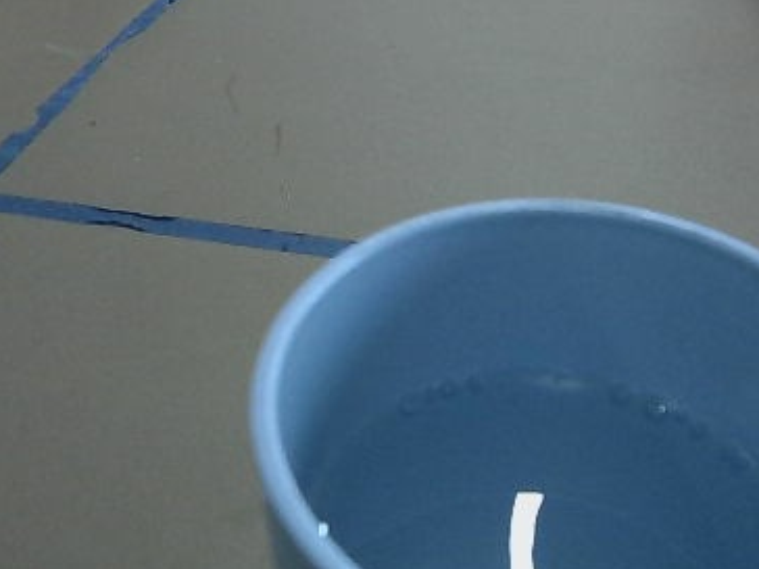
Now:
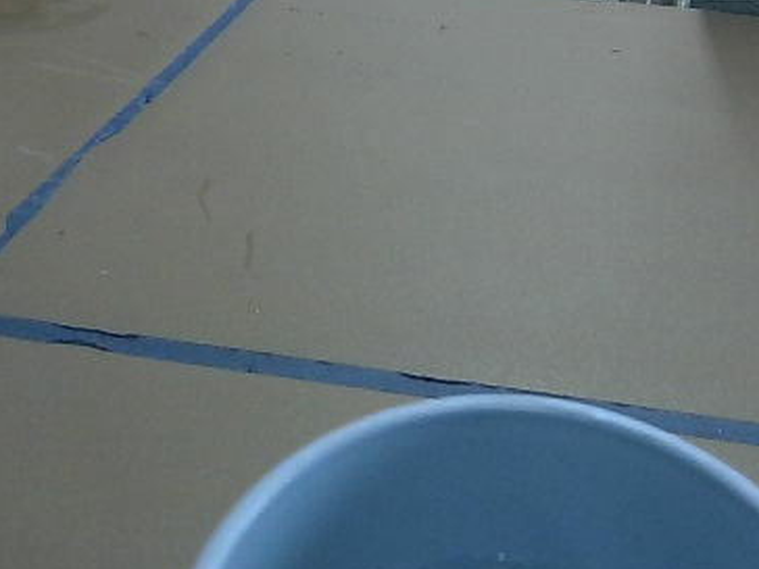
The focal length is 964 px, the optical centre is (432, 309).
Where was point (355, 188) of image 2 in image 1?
[381, 82]
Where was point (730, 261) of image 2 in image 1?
[757, 150]
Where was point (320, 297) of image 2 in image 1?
[349, 183]
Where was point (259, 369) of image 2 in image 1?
[292, 249]
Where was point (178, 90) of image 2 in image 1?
out of view
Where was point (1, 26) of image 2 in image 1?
out of view
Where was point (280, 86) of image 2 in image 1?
out of view
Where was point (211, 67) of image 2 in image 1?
out of view
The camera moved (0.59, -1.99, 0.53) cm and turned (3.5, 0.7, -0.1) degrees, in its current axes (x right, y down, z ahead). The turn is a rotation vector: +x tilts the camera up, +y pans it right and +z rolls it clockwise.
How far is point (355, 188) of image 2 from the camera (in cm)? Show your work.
In image 1: (381, 82)
Lens distortion: small
With the camera's turn undone = (381, 82) rotated by (-3.5, -0.7, 0.1) degrees = (370, 143)
Parallax in y = 143 - 188 = -45 px
Pixels from centre = 143 - 309 = -166 px
Depth = (focal length · move down - pixels from centre · move ahead) / parallax = (964 · (-1.99) - (-166) · 0.53) / (-45) = (-1918.36 - (-87.98)) / (-45) = -1830.38 / (-45) = 40.7 cm
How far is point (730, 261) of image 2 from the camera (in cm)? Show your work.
In image 1: (757, 150)
Lens distortion: small
With the camera's turn undone = (757, 150) rotated by (-3.5, -0.7, 0.1) degrees = (742, 211)
Parallax in y = 211 - 261 = -50 px
Pixels from centre = 211 - 309 = -98 px
Depth = (focal length · move down - pixels from centre · move ahead) / parallax = (964 · (-1.99) - (-98) · 0.53) / (-50) = (-1918.36 - (-51.94)) / (-50) = -1866.42 / (-50) = 37.3 cm
